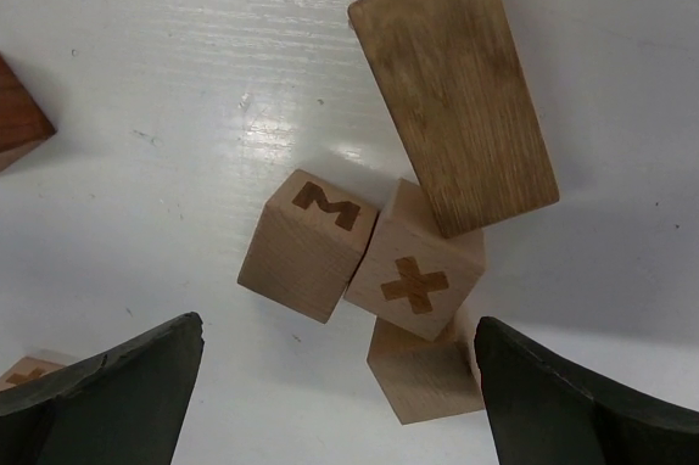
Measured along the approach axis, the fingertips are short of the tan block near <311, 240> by 0.8 cm.
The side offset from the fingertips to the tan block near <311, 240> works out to 0.7 cm to the left.
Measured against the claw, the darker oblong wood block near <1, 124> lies left.
